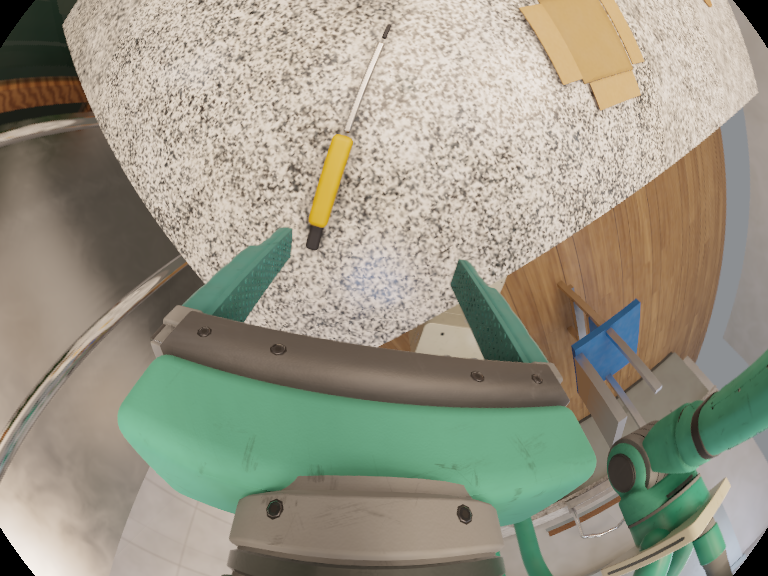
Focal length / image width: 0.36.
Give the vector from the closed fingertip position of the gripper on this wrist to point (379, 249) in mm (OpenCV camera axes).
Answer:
(1, -33, 194)

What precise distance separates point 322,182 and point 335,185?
0.058 ft

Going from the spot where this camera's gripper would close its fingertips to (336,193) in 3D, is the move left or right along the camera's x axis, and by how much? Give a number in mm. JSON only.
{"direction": "left", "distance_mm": 56}

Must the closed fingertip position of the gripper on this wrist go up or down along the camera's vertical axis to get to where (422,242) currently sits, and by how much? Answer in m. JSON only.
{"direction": "up", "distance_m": 0.043}

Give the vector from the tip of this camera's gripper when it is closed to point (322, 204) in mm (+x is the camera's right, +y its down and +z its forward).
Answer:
(-74, -87, 137)

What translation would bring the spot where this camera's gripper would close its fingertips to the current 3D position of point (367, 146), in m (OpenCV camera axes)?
(-0.015, -0.165, 0.123)

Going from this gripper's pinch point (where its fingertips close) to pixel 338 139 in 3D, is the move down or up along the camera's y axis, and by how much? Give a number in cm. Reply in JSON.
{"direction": "up", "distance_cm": 16.3}

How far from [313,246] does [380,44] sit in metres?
0.30

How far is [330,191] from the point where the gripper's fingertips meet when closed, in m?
0.18

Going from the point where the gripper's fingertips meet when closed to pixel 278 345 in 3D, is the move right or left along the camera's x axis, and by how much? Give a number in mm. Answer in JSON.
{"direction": "left", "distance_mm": 22}

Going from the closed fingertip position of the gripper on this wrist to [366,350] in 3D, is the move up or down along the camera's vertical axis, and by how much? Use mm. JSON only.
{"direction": "down", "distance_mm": 42}

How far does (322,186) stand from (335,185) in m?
0.02

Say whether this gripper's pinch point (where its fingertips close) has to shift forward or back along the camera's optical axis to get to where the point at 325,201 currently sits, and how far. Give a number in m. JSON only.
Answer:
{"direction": "forward", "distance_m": 0.135}

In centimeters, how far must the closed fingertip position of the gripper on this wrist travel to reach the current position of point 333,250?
20.8

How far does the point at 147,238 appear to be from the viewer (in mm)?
526

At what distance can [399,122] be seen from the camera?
315 millimetres

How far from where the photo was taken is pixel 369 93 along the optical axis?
0.29 metres

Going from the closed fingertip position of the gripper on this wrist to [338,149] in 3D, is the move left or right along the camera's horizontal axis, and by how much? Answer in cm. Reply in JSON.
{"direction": "left", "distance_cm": 5.0}

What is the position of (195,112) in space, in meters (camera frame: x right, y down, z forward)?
(-0.286, -0.266, 0.283)

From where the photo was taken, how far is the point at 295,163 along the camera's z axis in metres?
0.34
